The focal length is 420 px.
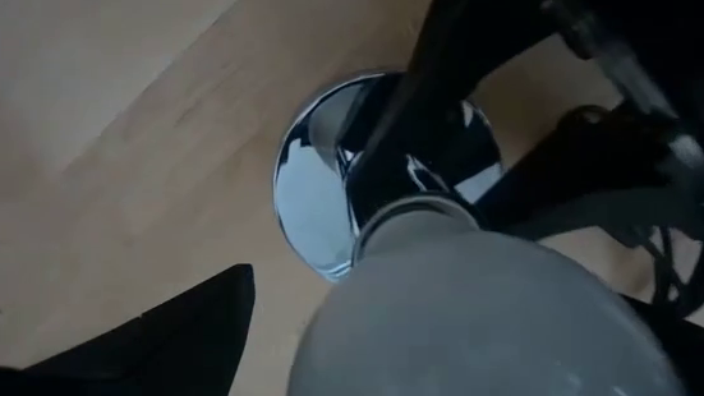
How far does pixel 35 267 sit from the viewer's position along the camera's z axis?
195mm

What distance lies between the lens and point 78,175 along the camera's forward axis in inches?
7.16

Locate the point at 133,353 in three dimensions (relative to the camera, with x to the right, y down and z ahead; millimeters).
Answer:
(-33, 23, 60)

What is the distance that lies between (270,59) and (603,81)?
0.15 metres

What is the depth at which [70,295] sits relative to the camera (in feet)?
0.66

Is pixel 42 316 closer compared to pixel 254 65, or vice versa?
pixel 254 65

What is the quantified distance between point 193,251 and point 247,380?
3.29 inches

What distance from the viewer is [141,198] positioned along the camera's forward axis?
18.8 cm

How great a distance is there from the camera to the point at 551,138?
14.9cm

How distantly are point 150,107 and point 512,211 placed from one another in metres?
0.15

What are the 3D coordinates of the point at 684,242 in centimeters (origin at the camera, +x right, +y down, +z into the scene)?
(17.4, 2.3, 21.6)

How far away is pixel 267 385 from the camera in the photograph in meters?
0.23

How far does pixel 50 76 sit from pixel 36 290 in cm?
10.6

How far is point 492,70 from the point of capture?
4.21 inches

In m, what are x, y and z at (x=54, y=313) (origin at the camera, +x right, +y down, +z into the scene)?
(-0.150, 0.058, 0.204)

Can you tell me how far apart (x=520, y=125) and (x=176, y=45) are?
0.15 metres

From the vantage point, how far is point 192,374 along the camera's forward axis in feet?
0.24

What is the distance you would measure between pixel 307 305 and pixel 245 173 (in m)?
0.08

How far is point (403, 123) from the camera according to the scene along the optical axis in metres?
0.12

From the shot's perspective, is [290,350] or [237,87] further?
[290,350]
